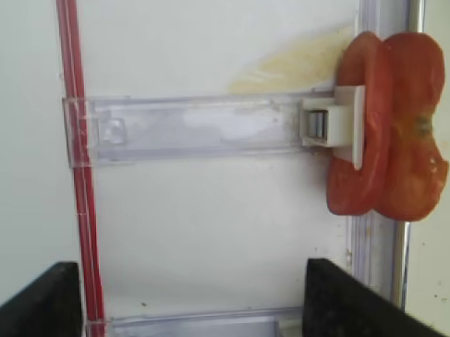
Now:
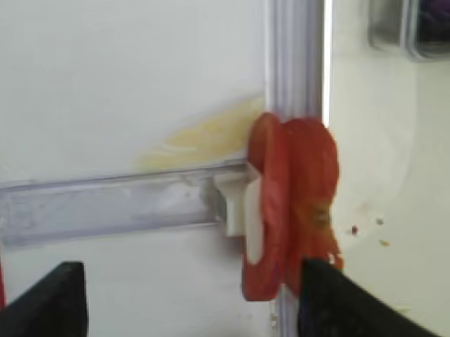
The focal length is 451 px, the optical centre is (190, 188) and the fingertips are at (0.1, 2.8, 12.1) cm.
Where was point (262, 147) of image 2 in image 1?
[359, 65]
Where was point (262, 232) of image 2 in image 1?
[363, 140]
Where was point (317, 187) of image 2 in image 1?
[422, 93]
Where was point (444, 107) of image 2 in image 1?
out of view
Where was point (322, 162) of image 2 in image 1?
[428, 67]
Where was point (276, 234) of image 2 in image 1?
[379, 140]
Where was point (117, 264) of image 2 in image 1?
[202, 188]
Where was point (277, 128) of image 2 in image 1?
[377, 43]
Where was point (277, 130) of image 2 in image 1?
[378, 44]
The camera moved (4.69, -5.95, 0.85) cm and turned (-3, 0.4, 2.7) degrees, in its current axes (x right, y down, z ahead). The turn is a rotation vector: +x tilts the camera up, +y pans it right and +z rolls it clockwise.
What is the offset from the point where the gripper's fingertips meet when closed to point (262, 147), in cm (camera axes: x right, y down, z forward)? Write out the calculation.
Match in image 1: (359, 65)
Lens distortion: small
Corrected for the turn = (359, 65) rotated by (3, -0.4, -2.7) degrees = (352, 32)
Shift in y = 32 - 147 = -115 px
Pixels from centre = 32 - 188 = -156 px
Depth = (focal length * move down - pixels from centre * move ahead) / shift = (451 * (-5.95) - (-156) * 0.85) / (-115) = (-2683.45 - (-132.6)) / (-115) = -2550.85 / (-115) = 22.2 cm
Right of the camera = (x - centre x) * depth / focal length = (262 - 190) * 22.2 / 451 = 3.5 cm
Down from the camera = (y - centre y) * depth / focal length = (147 - 188) * 22.2 / 451 = -2.0 cm
Offset = (right, down, depth) - fingertips = (3.5, -2.0, 22.2) - (0.1, 2.8, 12.1) = (3.4, -4.8, 10.1) cm
Between the fingers? no
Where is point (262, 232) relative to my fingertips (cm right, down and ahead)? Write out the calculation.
Match in image 1: (363, 140)
Lens distortion: small
Corrected for the turn = (363, 140) rotated by (3, -0.4, -2.7) degrees = (358, 108)
Shift in y = 108 - 232 = -124 px
Pixels from centre = 108 - 188 = -80 px
Depth = (focal length * move down - pixels from centre * move ahead) / shift = (451 * (-5.95) - (-80) * 0.85) / (-124) = (-2683.45 - (-68)) / (-124) = -2615.45 / (-124) = 21.1 cm
Right of the camera = (x - centre x) * depth / focal length = (262 - 190) * 21.1 / 451 = 3.4 cm
Down from the camera = (y - centre y) * depth / focal length = (232 - 188) * 21.1 / 451 = 2.1 cm
Offset = (right, down, depth) - fingertips = (3.4, 2.1, 21.1) - (0.1, 2.8, 12.1) = (3.3, -0.7, 9.0) cm
Between the fingers? no
